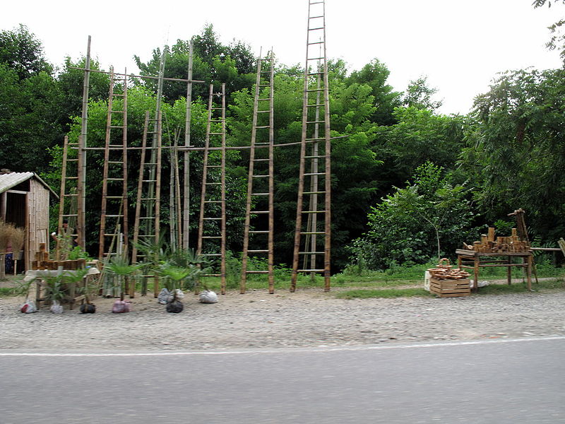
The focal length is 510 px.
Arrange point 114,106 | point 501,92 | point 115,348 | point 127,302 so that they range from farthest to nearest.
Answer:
point 114,106
point 501,92
point 127,302
point 115,348

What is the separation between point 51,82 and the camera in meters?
35.2

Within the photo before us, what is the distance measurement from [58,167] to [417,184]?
1662cm

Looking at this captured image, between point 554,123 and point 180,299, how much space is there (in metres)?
11.3

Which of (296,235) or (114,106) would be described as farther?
(114,106)

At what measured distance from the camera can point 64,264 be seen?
1019 cm

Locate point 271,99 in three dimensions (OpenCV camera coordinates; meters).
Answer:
(-0.26, -2.71, 12.26)

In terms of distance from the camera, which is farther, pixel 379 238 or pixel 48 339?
pixel 379 238

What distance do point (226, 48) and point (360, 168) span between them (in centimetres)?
1534

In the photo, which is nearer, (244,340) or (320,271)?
(244,340)

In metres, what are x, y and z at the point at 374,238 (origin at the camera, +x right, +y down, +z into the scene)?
(3.80, 1.09, 21.00)

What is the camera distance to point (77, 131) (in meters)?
22.4

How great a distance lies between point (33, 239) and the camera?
55.1 ft

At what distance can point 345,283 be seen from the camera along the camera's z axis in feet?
46.8

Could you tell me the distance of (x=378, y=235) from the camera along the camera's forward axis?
20.6 meters

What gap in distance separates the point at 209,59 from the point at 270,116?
25513 millimetres

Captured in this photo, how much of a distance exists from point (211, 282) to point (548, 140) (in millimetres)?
10801

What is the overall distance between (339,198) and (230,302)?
54.2 feet

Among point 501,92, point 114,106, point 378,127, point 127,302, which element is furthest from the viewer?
point 378,127

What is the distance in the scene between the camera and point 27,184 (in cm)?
1714

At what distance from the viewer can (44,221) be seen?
58.5 feet

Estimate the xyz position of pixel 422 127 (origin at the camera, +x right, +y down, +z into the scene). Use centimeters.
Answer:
(790, -476, 2870)

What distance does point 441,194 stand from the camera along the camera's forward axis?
20.0m
